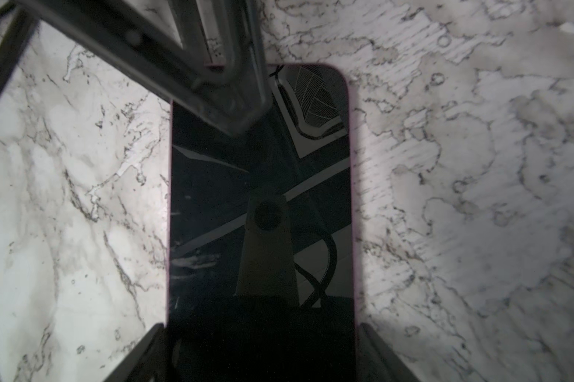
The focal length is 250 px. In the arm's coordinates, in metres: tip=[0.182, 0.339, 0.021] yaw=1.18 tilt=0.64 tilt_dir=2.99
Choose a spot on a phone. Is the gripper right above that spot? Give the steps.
Phone: pixel (260, 318)
Where the gripper would land: (261, 339)
Offset right in the image ~ 0.001 m
Offset up in the image ~ 0.009 m
Image right, in the arm's axes = (cos(yaw), sin(yaw)) = (cos(1.18), sin(1.18)) = (0.381, 0.925)
Image up, in the arm's axes = (-sin(yaw), cos(yaw)) = (-0.925, 0.381)
Move = offset right * image right + offset up * image up = 0.001 * (0.381, 0.925) + 0.009 * (-0.925, 0.381) = (-0.008, 0.004) m
Target = tip + move = (0.182, 0.339) + (-0.008, 0.004) = (0.174, 0.343) m
Distance to move = sqrt((-0.008)**2 + 0.004**2) = 0.009 m
Lined up (within 0.02 m)? 0.009 < 0.02, so yes
